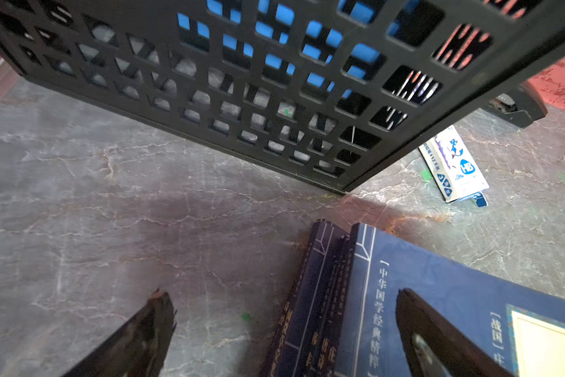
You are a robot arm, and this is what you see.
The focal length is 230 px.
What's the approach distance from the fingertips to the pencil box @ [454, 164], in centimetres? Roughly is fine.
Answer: 15 centimetres
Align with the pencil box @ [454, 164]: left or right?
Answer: right
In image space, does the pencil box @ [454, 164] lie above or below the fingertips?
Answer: above
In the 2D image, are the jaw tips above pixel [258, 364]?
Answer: yes
